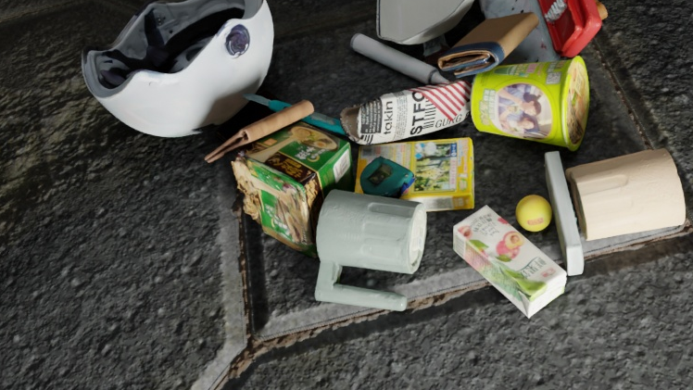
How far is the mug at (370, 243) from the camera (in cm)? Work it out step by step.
Opposite edges: (368, 194), (368, 307)
Actual size ~ 12.4 cm
Size in the image = 307 - 194 = 113 px
Focal length ~ 850 px
Depth = focal length * actual size / size in the image = 850 * 12.4 / 113 = 93.3 cm
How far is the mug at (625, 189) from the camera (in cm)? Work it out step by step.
Opposite edges: (575, 207), (681, 183)
Actual size ~ 12.0 cm
Size in the image = sqrt((681 - 575)**2 + (207 - 183)**2) = 109 px
Depth = focal length * actual size / size in the image = 850 * 12.0 / 109 = 93.6 cm
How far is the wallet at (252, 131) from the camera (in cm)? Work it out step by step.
Opposite edges: (205, 156), (312, 104)
Actual size ~ 14.4 cm
Size in the image = sqrt((312 - 205)**2 + (156 - 104)**2) = 119 px
Depth = focal length * actual size / size in the image = 850 * 14.4 / 119 = 102.9 cm
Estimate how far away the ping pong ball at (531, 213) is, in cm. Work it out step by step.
Opposite edges: (533, 194), (533, 232)
Actual size ~ 4.2 cm
Size in the image = 232 - 194 = 38 px
Depth = focal length * actual size / size in the image = 850 * 4.2 / 38 = 93.9 cm
